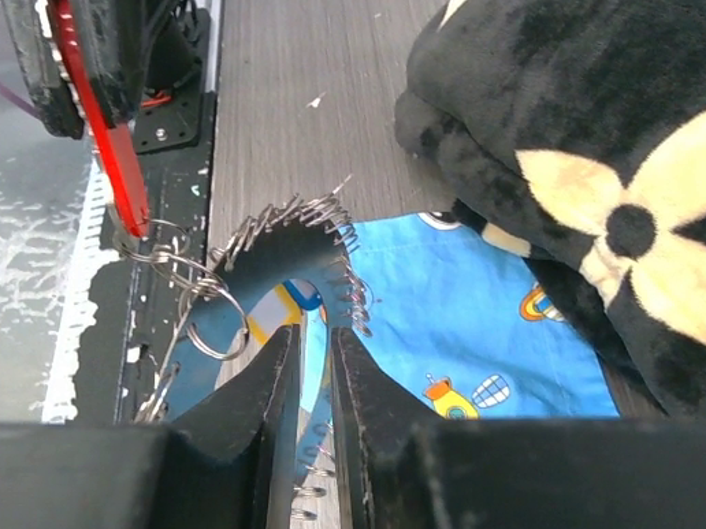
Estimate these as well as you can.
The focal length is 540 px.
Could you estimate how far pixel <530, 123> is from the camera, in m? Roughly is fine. ~0.28 m.
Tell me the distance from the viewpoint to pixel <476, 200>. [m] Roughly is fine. ~0.33 m.
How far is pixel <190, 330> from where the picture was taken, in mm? ~147 mm.
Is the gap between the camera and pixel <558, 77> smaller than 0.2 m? No.
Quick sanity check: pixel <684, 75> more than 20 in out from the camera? No.
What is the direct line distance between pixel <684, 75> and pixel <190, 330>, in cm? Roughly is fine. ~21 cm.
